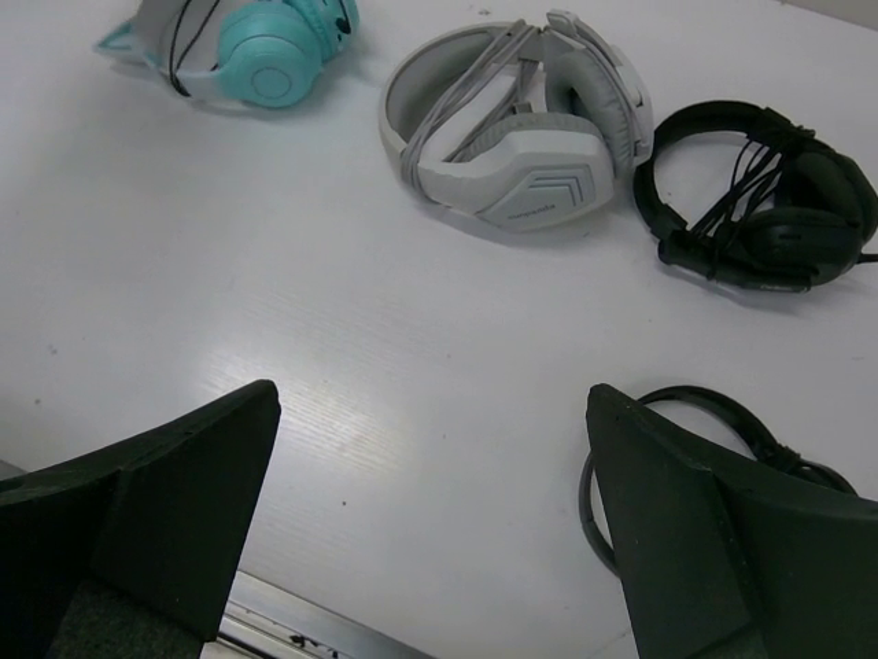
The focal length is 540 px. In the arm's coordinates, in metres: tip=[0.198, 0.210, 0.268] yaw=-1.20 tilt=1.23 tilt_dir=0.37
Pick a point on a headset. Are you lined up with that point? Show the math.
Headset: pixel (797, 246)
Going straight down, the gripper lands at: (447, 478)
Gap right in the picture: about 0.258 m
Gap up in the picture: about 0.161 m
Picture right, in the arm's axes = (cos(yaw), sin(yaw)) = (cos(-1.20), sin(-1.20)) = (0.362, -0.932)
Picture up, in the arm's axes = (-sin(yaw), cos(yaw)) = (0.932, 0.362)
Move = gap right * picture right + gap up * picture up = 0.258 * (0.362, -0.932) + 0.161 * (0.932, 0.362) = (0.243, -0.182) m
Target = tip + move = (0.198, 0.210) + (0.243, -0.182) = (0.441, 0.028) m
Length of the move = sqrt(0.243^2 + (-0.182)^2) = 0.304 m
Lined up (within 0.02 m)? 0.304 >= 0.02, so no
